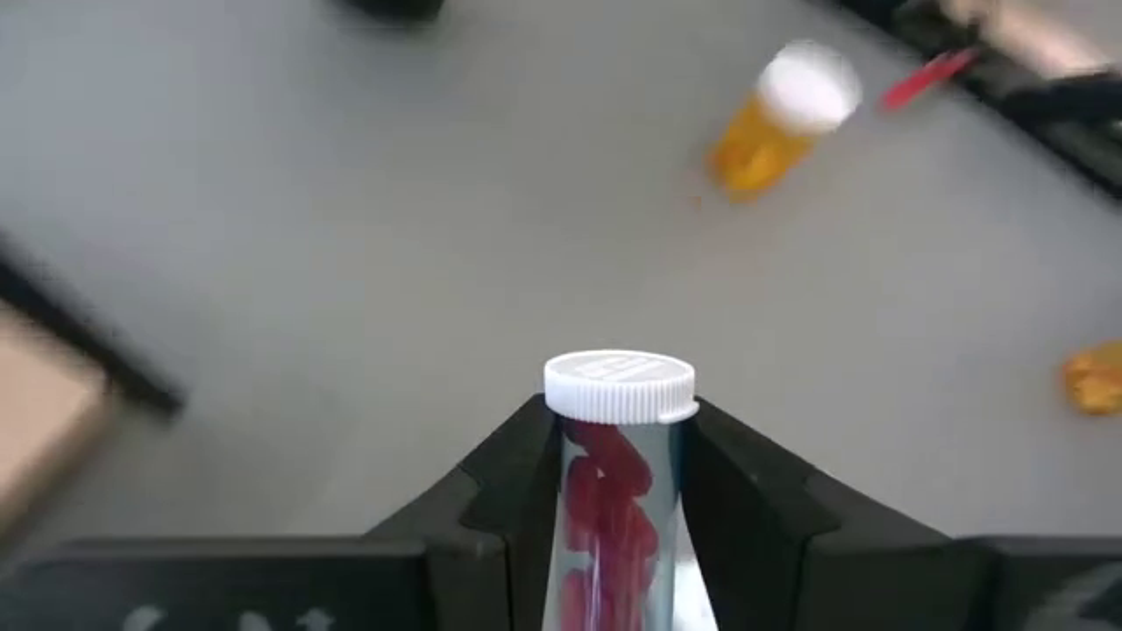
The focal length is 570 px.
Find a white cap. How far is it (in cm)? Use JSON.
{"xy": [617, 386], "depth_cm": 9.3}
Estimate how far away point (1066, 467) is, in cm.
32.2
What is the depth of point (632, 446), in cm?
9.3
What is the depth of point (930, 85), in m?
0.439
